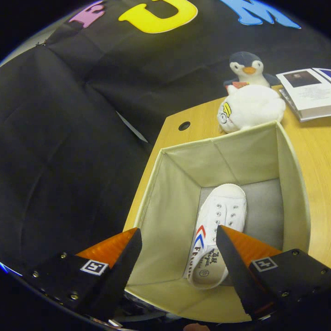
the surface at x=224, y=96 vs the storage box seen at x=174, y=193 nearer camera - the storage box seen at x=174, y=193
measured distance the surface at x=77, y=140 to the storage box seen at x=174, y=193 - 0.723 m
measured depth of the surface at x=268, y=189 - 0.242 m
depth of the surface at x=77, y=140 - 0.731 m
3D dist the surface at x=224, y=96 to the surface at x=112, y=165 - 0.751 m
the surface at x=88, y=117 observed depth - 0.752 m
